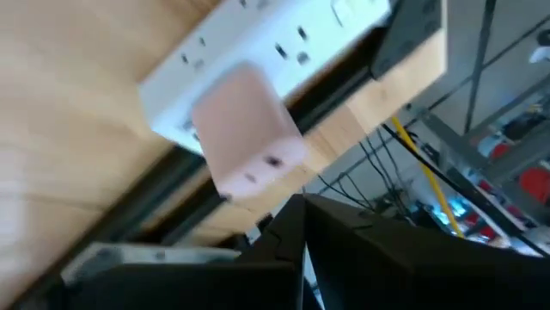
### What's the z-distance of the white power strip at pixel x=284, y=43 from the camera?
1. 3.2 in
2. 8.9 in
3. 5.3 in
4. 14.9 in
3

### Which object lies further away from the lens, the pink charger block at pixel x=249, y=129 or the point at x=34, y=236?
1. the point at x=34, y=236
2. the pink charger block at pixel x=249, y=129
1

### what is distance of the point at x=324, y=114 to the camera
1. 38.1 in
2. 8.4 in
3. 17.9 in
4. 80.8 in
2

### How far is the point at x=430, y=41 from where the picture was taken?
1. 58.6 in
2. 16.9 in
3. 9.0 in
4. 31.4 in
3

### From the camera, how far is the point at x=83, y=116?
1. 3.8 in
2. 5.9 in
2

### How far is the point at x=275, y=146 from me, looking through this camera?
1. 1.1 in
2. 2.3 in
3. 4.6 in
4. 9.5 in
3

### How far from the camera would you say the point at x=223, y=139 is?
1. 2.4 in
2. 1.6 in
3. 3.5 in
4. 5.0 in
4

